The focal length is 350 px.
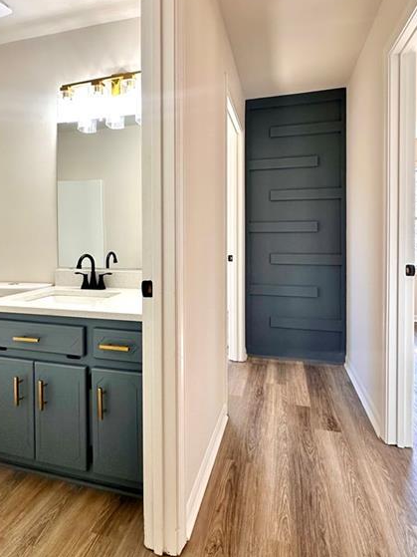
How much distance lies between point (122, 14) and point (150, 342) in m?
1.92

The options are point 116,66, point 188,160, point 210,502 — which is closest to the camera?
point 188,160

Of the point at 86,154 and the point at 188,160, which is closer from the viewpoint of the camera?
the point at 188,160

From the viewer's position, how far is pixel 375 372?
2188 millimetres

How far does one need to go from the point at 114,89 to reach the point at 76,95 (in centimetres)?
28

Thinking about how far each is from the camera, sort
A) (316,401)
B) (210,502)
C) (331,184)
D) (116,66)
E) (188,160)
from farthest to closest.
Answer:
(331,184) > (316,401) > (116,66) > (210,502) > (188,160)

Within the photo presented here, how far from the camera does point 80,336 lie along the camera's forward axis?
61.9 inches

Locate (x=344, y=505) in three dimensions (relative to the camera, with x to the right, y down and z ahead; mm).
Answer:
(568, 938, 1610)

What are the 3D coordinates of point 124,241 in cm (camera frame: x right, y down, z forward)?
(-51, -23, 212)

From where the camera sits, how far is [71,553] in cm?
137

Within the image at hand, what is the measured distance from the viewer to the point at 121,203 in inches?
82.6

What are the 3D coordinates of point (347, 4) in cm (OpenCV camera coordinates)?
(77, -152, 182)

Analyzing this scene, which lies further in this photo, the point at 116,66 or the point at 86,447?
the point at 116,66

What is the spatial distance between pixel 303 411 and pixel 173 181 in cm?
180

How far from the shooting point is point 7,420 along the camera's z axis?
1.74 m

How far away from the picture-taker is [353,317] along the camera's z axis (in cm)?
283

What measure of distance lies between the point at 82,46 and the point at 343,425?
2.80 meters

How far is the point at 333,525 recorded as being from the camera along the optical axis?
59.4 inches

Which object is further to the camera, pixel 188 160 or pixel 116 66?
pixel 116 66

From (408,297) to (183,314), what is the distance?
4.17 ft

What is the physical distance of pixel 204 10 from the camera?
1517 millimetres

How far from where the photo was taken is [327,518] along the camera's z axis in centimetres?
154

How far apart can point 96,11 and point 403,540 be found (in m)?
2.94
